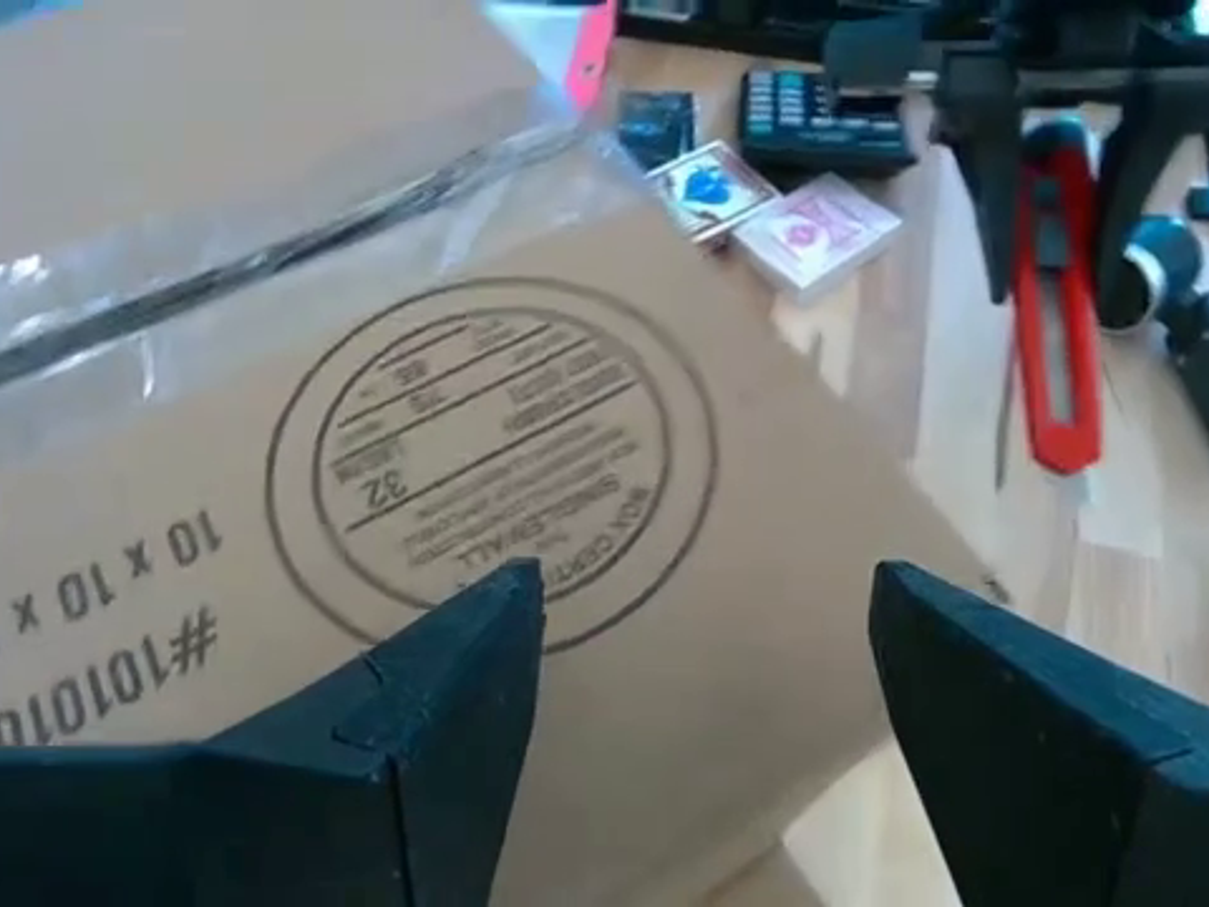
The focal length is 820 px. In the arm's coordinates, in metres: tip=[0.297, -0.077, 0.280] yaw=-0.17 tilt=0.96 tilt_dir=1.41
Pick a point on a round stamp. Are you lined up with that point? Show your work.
Round stamp: at (494, 432)
Spot straight below the gripper: (697, 690)
Gap right in the picture ~ -0.038 m
Gap up in the picture ~ 0.048 m
Picture right, in the arm's axes = (cos(yaw), sin(yaw)) = (cos(-0.17), sin(-0.17)) = (0.986, -0.169)
Picture up, in the arm's axes = (-sin(yaw), cos(yaw)) = (0.169, 0.986)
Move = gap right * picture right + gap up * picture up = -0.038 * (0.986, -0.169) + 0.048 * (0.169, 0.986) = (-0.029, 0.054) m
Goal = tip + move = (0.297, -0.077) + (-0.029, 0.054) = (0.268, -0.023) m
Distance to move = sqrt((-0.029)**2 + 0.054**2) = 0.061 m
Lined up (within 0.02 m)? 0.061 >= 0.02, so no
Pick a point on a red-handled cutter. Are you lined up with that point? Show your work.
Red-handled cutter: at (1056, 313)
Spot straight below the gripper: (697, 690)
Gap right in the picture ~ 0.150 m
Gap up in the picture ~ 0.177 m
Picture right, in the arm's axes = (cos(yaw), sin(yaw)) = (cos(-0.17), sin(-0.17)) = (0.986, -0.169)
Picture up, in the arm's axes = (-sin(yaw), cos(yaw)) = (0.169, 0.986)
Move = gap right * picture right + gap up * picture up = 0.150 * (0.986, -0.169) + 0.177 * (0.169, 0.986) = (0.178, 0.149) m
Goal = tip + move = (0.297, -0.077) + (0.178, 0.149) = (0.475, 0.072) m
Distance to move = sqrt(0.178**2 + 0.149**2) = 0.232 m
Lined up (within 0.02 m)? 0.232 >= 0.02, so no
